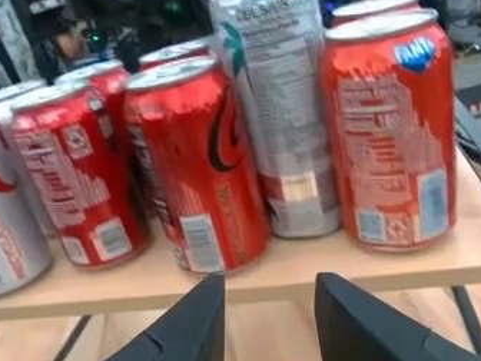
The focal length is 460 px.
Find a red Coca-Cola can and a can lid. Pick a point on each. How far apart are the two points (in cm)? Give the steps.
Red Coca-Cola can: pixel (67, 142), depth ~ 28.3 cm
Can lid: pixel (172, 72), depth ~ 25.1 cm
Offset across the image ~ 7.6 cm
Depth offset = 28.3 - 25.1 = 3.2 cm
Distance = sqrt(offset across the image**2 + depth offset**2) = sqrt(7.6**2 + 3.2**2) = 8.2 cm
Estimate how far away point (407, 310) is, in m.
0.426
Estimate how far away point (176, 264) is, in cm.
31.3
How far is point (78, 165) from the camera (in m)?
0.290
